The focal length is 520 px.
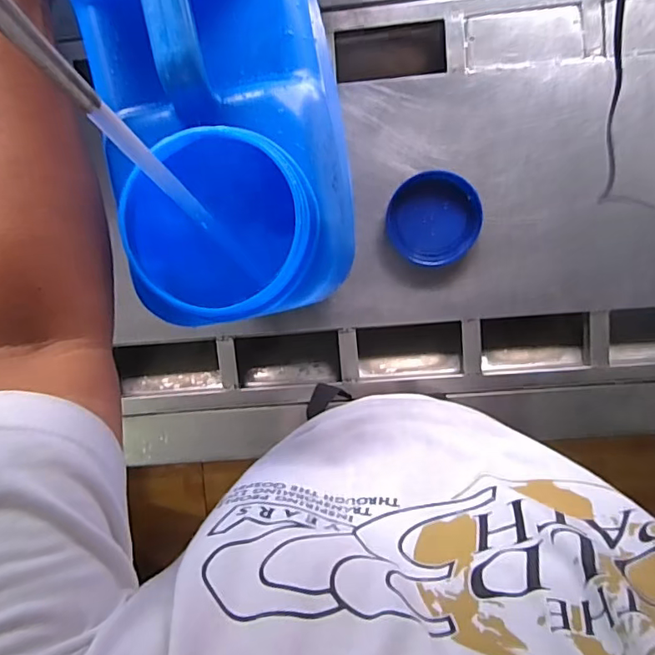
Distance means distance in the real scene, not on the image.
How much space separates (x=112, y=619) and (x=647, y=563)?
26.1cm

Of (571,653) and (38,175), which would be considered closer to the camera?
(571,653)

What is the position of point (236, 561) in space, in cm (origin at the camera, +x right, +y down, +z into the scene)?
(-4.6, 11.9, 26.5)

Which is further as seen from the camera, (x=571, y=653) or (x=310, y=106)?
(x=310, y=106)

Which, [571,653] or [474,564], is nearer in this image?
[571,653]

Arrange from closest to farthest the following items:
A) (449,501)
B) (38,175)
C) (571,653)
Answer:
1. (571,653)
2. (38,175)
3. (449,501)

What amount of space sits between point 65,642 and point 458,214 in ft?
2.148

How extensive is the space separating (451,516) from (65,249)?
287mm

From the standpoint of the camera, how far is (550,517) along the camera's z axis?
0.303 metres

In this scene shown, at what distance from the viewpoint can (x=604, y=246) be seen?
0.729m

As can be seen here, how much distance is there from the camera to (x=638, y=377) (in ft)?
2.494

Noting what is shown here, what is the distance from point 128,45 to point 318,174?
169 millimetres

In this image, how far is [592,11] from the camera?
0.705 m

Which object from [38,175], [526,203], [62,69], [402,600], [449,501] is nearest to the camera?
[62,69]

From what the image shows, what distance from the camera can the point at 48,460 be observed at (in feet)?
0.797

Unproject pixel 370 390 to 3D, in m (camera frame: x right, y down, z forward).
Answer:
(0.065, 0.094, 0.790)

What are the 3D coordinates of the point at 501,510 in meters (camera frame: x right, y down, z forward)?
(0.110, 0.115, 0.330)

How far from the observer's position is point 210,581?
248 mm

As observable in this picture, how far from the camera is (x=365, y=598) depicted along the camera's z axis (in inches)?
10.07

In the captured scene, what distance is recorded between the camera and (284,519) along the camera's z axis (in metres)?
0.307

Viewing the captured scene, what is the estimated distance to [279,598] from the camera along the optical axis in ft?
0.806

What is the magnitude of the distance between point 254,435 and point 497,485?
49.1 centimetres

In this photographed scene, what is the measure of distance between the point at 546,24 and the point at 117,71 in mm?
597
